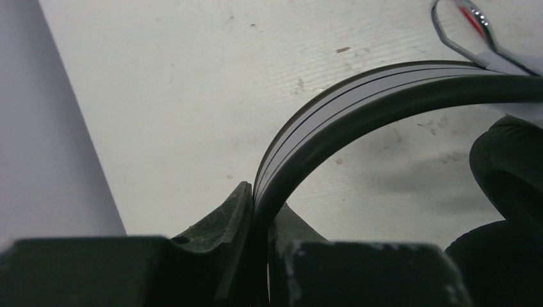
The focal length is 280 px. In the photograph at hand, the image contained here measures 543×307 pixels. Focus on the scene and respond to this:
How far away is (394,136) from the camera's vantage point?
0.865 feet

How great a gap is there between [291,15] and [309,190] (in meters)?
0.182

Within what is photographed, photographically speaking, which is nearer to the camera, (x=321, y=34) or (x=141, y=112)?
(x=321, y=34)

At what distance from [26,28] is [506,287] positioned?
1.978 ft

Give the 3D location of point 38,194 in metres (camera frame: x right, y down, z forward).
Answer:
(-0.323, 0.052, 0.382)

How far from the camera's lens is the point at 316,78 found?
0.911ft

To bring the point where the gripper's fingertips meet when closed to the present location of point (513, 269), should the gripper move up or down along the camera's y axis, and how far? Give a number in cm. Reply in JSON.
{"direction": "down", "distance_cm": 4.3}

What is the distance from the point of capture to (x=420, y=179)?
0.866ft

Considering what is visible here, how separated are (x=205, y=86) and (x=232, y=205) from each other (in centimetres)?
25.2

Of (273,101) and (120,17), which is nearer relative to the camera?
(273,101)

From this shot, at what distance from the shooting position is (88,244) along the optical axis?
0.111 ft

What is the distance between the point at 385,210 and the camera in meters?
0.284

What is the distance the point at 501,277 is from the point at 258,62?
0.261m

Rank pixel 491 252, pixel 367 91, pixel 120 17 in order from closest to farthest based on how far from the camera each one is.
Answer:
pixel 367 91 < pixel 491 252 < pixel 120 17

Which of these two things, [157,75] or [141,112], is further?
[141,112]

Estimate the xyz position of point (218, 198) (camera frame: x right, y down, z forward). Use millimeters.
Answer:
(-68, 54, 363)

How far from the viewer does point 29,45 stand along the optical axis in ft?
1.320

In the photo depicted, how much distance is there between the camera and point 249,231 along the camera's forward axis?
0.101 meters

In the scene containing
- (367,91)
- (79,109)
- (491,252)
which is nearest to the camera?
(367,91)

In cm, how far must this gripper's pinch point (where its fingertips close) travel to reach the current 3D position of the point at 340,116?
7.7

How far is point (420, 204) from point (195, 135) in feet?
0.870

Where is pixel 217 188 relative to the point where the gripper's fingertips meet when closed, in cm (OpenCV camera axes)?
(-6.3, 2.5, 21.0)

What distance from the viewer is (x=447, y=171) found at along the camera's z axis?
25.4 cm

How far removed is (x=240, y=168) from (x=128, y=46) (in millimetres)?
216

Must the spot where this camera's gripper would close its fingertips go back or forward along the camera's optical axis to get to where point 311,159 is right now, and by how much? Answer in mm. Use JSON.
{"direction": "back", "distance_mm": 66}

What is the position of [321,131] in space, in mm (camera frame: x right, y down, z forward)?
(16, -8, 84)

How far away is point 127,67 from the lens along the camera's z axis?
1.199 feet
